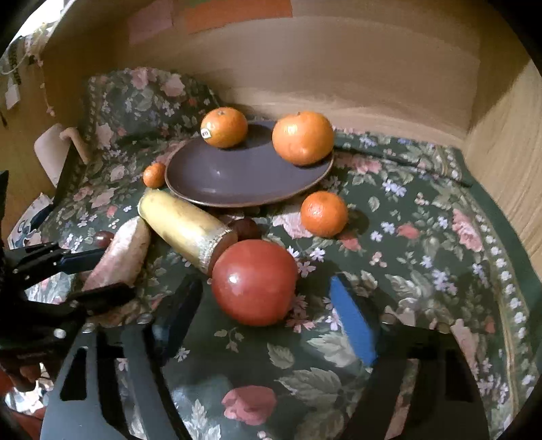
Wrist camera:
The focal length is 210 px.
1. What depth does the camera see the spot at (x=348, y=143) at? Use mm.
266 millimetres
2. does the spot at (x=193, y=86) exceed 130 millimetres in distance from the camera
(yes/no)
Yes
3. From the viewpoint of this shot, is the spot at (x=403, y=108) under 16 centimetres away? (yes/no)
No
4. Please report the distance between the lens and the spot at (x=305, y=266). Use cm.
14.4 centimetres
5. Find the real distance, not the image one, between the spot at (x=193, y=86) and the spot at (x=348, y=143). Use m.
0.270 metres
